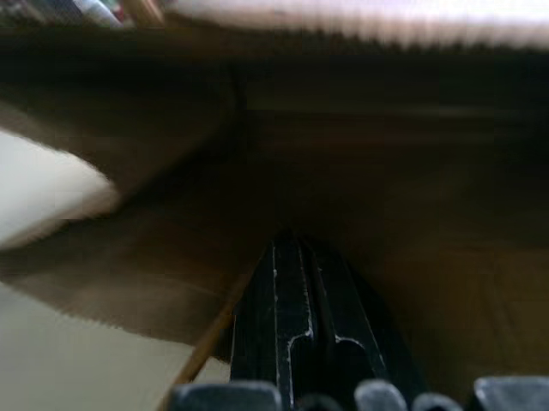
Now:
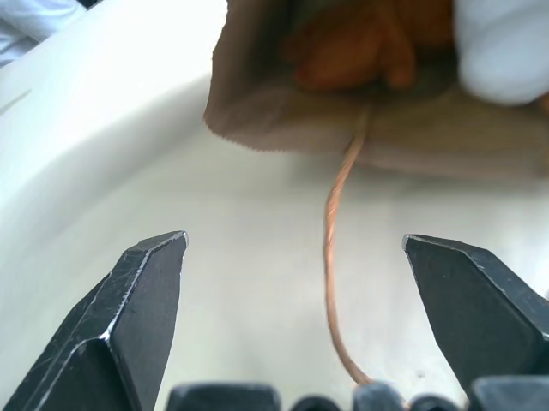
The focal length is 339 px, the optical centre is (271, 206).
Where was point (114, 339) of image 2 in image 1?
on the gripper
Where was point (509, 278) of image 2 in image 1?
on the gripper
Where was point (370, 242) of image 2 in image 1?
out of view
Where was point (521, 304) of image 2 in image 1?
on the gripper
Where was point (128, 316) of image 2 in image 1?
on the gripper
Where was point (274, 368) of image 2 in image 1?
out of view
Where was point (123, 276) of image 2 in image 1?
on the gripper
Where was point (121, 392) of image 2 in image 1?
on the gripper
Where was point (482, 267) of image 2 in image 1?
on the gripper
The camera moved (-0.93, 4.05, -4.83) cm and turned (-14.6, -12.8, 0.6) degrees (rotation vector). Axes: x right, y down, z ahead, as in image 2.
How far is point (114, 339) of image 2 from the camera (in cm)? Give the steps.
Same point in image 1: it moves with the camera, so can't triangulate
Depth by eye ≈ 5.8 cm
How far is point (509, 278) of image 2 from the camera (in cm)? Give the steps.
Same point in image 1: it moves with the camera, so can't triangulate
Depth by eye ≈ 6.8 cm
